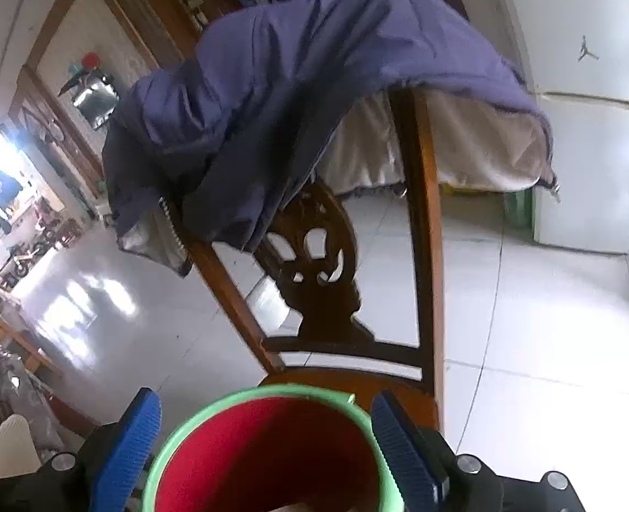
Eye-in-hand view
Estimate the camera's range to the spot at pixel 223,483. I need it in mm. 328 millimetres
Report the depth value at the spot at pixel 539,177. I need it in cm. 36.1 centimetres
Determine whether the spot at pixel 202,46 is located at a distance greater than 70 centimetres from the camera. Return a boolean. False
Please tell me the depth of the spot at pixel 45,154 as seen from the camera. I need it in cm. 370.1 centimetres
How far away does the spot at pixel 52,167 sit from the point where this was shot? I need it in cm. 384.3 centimetres
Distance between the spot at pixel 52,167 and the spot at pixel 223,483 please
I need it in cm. 537.5 centimetres
